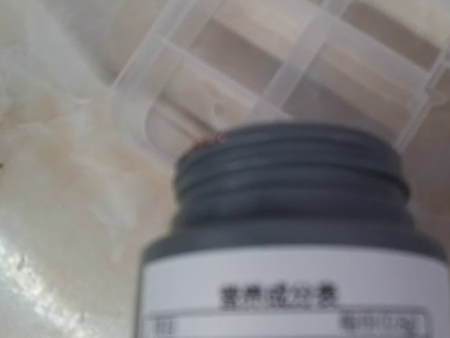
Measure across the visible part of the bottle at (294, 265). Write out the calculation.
Real size: about 4.3 cm
Edges: (142, 265), (447, 265)
Size in pixels = 447 - 142 = 305 px
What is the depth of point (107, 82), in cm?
13.6
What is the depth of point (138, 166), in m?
0.133
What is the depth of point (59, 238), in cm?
13.4
